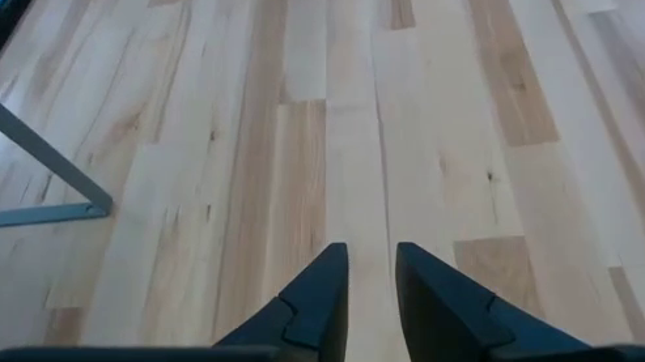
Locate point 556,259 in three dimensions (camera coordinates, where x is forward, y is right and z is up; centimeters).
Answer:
(26.3, 15.0, -5.0)

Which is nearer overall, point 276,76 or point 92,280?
point 92,280

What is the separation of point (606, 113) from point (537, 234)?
0.12 m

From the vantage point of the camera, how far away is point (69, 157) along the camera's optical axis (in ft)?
1.31

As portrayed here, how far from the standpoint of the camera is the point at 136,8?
1.708 feet

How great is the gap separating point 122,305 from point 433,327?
0.29m

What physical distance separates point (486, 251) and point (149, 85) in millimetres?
354

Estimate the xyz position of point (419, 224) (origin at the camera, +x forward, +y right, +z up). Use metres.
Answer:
(0.296, 0.068, -0.030)

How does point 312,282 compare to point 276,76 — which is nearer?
point 312,282

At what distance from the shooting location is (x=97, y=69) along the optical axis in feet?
1.53

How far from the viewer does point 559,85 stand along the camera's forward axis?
0.34m

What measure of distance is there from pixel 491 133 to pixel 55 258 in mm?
357

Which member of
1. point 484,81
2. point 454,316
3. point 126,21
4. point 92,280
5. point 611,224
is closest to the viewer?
point 454,316

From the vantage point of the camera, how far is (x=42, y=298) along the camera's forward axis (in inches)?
12.63

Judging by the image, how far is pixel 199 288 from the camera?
0.987 feet

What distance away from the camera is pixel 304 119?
36.9cm

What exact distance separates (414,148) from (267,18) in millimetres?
234

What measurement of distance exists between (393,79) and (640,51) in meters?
0.20

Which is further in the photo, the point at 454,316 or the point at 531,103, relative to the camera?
the point at 531,103

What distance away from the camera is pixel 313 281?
0.267ft

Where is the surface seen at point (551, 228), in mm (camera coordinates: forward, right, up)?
(275, 152, -31)

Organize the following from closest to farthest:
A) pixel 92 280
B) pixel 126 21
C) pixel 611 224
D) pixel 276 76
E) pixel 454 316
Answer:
pixel 454 316
pixel 611 224
pixel 92 280
pixel 276 76
pixel 126 21

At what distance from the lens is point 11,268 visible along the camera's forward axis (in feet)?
1.12
